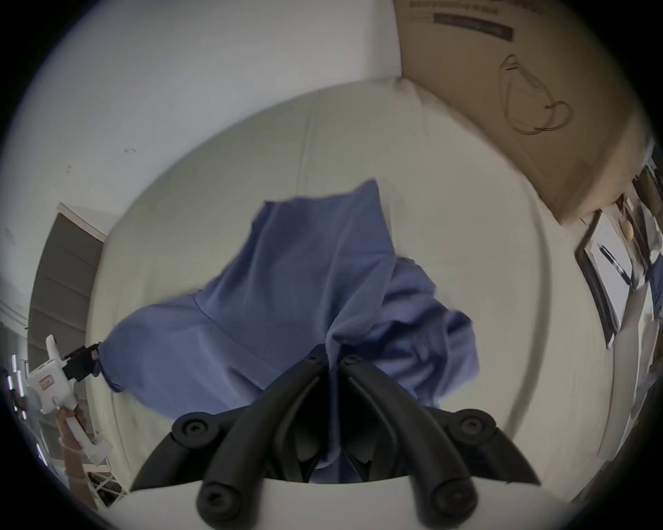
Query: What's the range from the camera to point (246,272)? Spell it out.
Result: Twenty-one centimetres
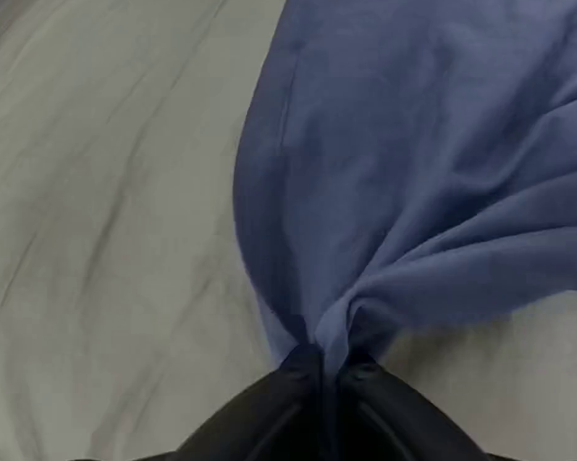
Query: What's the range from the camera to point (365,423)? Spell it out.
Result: Seven centimetres
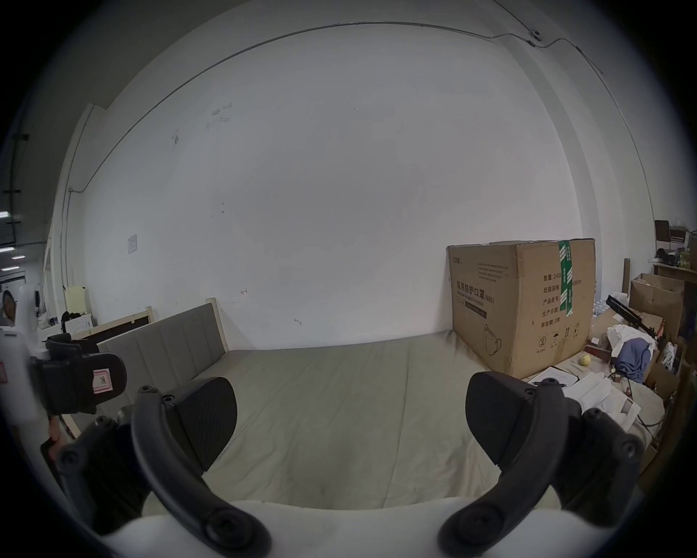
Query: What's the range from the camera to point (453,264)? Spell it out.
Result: One hundred three centimetres
